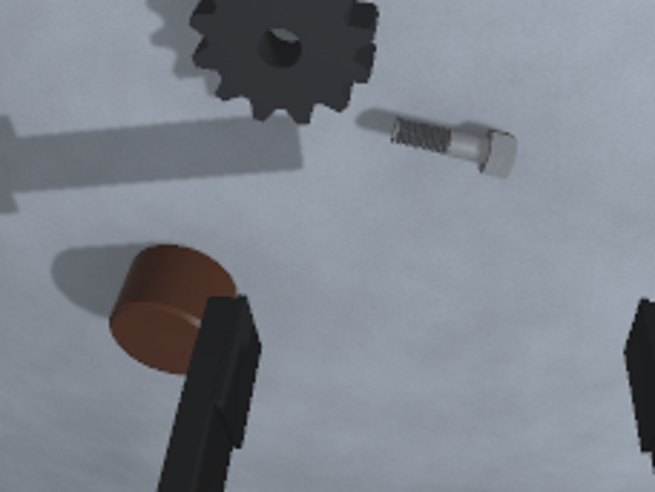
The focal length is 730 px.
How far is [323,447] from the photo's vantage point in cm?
27.0

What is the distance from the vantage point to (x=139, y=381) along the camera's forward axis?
25.3cm

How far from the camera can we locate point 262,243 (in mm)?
191

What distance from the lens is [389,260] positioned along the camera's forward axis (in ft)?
0.621

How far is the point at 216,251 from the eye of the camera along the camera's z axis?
0.196 meters

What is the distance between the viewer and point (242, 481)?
0.303 metres

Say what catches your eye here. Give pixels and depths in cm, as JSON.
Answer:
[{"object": "cylinder", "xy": [165, 306], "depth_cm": 18.1}, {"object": "gear", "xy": [300, 10], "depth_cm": 12.9}, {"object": "bolt", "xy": [458, 142], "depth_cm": 15.0}]
